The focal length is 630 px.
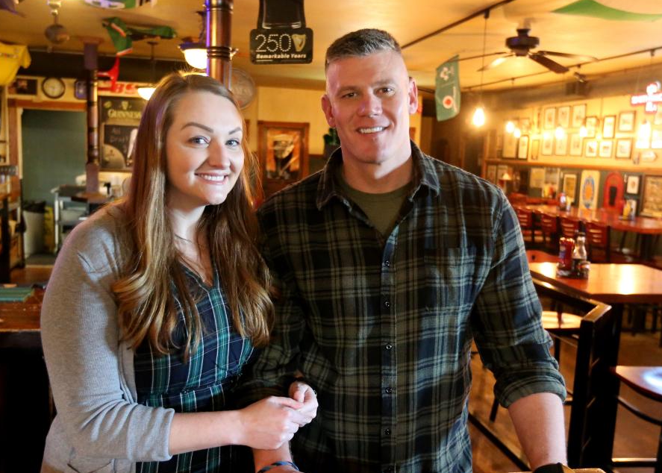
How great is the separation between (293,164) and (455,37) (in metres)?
5.45

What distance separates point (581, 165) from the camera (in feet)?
35.1

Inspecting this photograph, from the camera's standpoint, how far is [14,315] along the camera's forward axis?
2615mm

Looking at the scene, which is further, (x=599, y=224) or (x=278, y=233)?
(x=599, y=224)

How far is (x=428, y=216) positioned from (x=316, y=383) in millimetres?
504

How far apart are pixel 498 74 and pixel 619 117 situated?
2.03 m

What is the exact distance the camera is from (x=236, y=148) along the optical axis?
1.51m

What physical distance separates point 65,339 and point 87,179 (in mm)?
7824

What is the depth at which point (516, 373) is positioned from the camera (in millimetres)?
1525

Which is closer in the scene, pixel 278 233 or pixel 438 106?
pixel 278 233

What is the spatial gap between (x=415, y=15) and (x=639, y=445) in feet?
15.0

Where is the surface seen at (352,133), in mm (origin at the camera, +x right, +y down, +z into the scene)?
(52, -251, 1539)

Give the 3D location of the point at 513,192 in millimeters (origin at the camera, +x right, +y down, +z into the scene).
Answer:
(3633, -879, 12657)

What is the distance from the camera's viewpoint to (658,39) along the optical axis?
746 centimetres

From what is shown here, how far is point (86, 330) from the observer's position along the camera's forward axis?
1252mm

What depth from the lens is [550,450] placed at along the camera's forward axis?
138 centimetres

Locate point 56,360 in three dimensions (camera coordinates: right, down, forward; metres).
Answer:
(-0.56, 0.25, 1.25)

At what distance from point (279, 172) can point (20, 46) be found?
203 inches

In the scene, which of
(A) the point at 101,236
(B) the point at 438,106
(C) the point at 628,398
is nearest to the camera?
(A) the point at 101,236

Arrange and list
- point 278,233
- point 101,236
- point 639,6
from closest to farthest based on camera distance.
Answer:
1. point 101,236
2. point 278,233
3. point 639,6

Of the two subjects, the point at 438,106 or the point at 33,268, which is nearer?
the point at 438,106

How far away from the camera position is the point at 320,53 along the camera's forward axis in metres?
9.10

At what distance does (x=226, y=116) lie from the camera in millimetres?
1486
